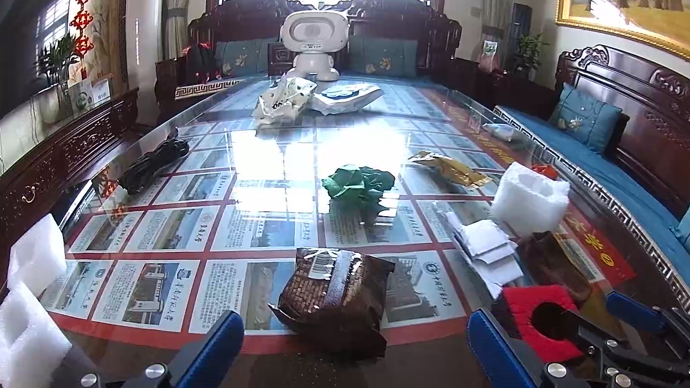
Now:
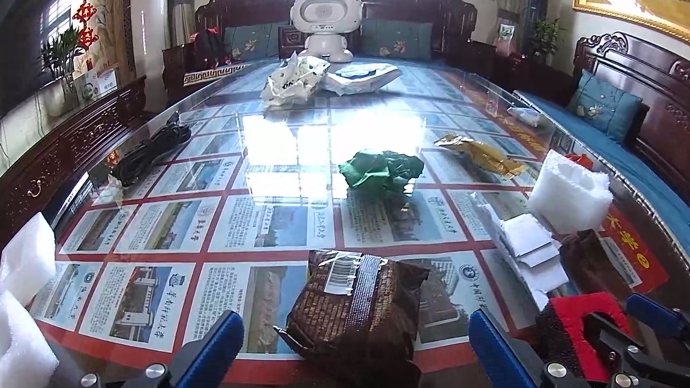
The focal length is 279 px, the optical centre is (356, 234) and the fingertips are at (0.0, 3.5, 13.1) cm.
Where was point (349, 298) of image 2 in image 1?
[328, 281]
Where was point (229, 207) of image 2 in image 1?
[227, 214]
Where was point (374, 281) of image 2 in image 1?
[347, 269]
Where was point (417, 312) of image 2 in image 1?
[385, 297]
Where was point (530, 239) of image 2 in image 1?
[488, 240]
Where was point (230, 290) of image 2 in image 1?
[230, 281]
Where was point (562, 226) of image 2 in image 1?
[523, 229]
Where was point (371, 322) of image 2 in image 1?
[345, 298]
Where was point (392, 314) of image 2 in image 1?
[361, 293]
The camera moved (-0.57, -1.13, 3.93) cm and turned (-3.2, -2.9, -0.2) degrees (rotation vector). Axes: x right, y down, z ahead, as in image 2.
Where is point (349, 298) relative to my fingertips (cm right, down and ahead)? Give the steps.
Match in image 1: (328, 281)
Lens distortion: small
Without the rotation = (328, 281) rotated by (3.2, 2.9, 0.2) degrees = (342, 265)
Disparity in y = 265 - 298 = -33 px
Pixels from centre = 265 - 234 = 31 px
Depth = (focal length × move down - pixels from centre × move ahead) / disparity = (279 × (-1.13) - 31 × 3.93) / (-33) = (-315.27 - 121.83) / (-33) = -437.1 / (-33) = 13.2 cm
Right of the camera = (x - centre x) × depth / focal length = (349 - 356) × 13.2 / 279 = -0.3 cm
Down from the camera = (y - centre y) × depth / focal length = (298 - 234) × 13.2 / 279 = 3.0 cm
Offset = (right, down, depth) - fingertips = (-0.3, 3.0, 13.2) - (0.0, 3.5, 13.1) = (-0.3, -0.5, 0.1) cm
Between the fingers? yes
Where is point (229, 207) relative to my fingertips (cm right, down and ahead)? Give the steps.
Match in image 1: (227, 214)
Lens distortion: too large to triangulate
Depth by eye ≈ 22.5 cm
Right of the camera ≈ -11.1 cm
Down from the camera ≈ -2.4 cm
Offset = (right, down, depth) - fingertips = (-11.1, -2.4, 22.5) - (0.0, 3.5, 13.1) = (-11.1, -5.9, 9.4) cm
Between the fingers? no
